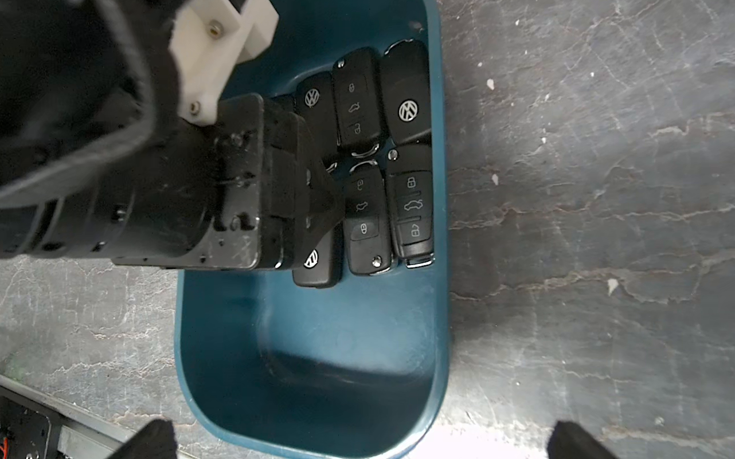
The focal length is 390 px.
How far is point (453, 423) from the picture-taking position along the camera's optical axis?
225 millimetres

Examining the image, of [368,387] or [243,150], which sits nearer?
[243,150]

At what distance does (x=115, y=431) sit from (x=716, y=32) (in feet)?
1.63

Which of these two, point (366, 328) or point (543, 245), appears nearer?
point (543, 245)

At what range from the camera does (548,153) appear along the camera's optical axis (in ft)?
0.72

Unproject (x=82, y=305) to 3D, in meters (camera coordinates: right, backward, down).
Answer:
(-0.281, -0.382, 0.070)

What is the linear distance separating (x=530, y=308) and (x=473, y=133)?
102mm

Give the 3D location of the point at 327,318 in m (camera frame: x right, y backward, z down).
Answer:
(-0.028, -0.263, 0.056)

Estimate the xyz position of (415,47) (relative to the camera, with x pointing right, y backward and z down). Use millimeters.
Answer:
(31, -241, -108)

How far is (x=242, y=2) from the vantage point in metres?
0.19

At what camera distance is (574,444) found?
0.285 ft

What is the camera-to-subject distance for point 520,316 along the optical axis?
8.52 inches

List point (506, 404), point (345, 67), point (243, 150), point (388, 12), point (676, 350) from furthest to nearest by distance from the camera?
1. point (345, 67)
2. point (388, 12)
3. point (506, 404)
4. point (676, 350)
5. point (243, 150)

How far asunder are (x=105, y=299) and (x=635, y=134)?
43.9 centimetres

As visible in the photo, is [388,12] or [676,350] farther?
[388,12]

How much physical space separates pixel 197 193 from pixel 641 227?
0.21 m

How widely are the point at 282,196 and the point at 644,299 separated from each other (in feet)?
0.60

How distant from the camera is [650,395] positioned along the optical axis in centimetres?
18.8

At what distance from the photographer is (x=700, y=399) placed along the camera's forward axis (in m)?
0.18

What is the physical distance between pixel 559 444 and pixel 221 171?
0.481ft

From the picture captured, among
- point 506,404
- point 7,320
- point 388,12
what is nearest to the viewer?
point 506,404

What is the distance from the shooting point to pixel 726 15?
0.19m

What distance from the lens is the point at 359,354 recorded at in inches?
9.85
